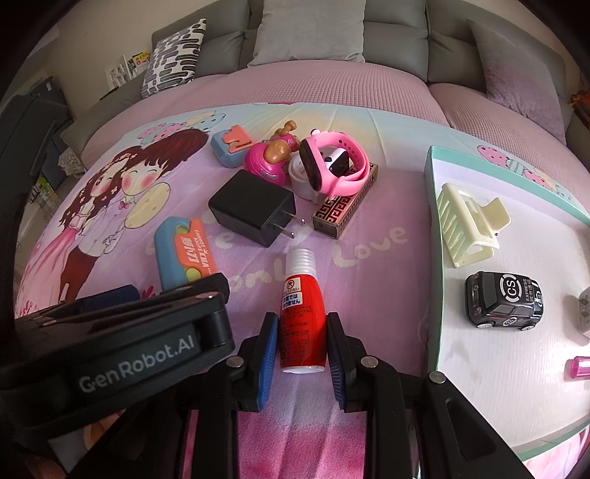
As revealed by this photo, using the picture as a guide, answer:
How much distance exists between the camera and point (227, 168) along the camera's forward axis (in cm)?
21.1

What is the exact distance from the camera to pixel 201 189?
0.656ft

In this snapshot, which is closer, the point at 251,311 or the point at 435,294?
the point at 435,294

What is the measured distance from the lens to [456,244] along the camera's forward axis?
0.120 m

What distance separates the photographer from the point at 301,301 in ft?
0.382

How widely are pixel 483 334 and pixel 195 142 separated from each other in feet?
1.196

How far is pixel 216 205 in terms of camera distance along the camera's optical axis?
0.496ft

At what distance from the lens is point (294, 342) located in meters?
0.105

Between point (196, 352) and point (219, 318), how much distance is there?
0.015 m

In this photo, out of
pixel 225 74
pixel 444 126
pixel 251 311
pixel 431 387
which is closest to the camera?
pixel 431 387

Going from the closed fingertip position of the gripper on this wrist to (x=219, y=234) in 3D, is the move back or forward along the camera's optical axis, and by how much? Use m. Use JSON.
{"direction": "forward", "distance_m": 0.041}

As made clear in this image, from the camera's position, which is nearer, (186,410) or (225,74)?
(186,410)

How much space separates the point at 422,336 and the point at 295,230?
0.111 m

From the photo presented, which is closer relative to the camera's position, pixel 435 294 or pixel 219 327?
pixel 219 327

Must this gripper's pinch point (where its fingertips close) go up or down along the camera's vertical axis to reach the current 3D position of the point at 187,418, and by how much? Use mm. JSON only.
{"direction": "down", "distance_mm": 21}

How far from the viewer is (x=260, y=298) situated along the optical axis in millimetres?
139

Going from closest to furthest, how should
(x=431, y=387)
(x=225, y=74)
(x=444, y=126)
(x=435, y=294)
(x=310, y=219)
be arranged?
1. (x=431, y=387)
2. (x=435, y=294)
3. (x=310, y=219)
4. (x=444, y=126)
5. (x=225, y=74)

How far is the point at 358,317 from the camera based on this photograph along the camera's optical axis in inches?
4.90

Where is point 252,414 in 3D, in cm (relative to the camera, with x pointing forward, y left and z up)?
(10.0, 2.5, -8.3)

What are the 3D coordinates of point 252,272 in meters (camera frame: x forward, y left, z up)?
(0.149, 0.031, -0.008)

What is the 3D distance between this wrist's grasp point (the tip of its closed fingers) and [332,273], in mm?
36

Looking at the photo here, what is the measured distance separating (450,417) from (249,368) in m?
0.076

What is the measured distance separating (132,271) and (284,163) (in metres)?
0.161

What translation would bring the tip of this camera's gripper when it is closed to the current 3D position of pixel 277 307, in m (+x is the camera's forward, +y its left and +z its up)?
(0.006, 0.014, 0.008)

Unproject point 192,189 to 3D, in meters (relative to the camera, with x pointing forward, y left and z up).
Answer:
(0.203, 0.107, 0.071)

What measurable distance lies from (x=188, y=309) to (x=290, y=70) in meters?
0.648

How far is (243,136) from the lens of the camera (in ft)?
0.700
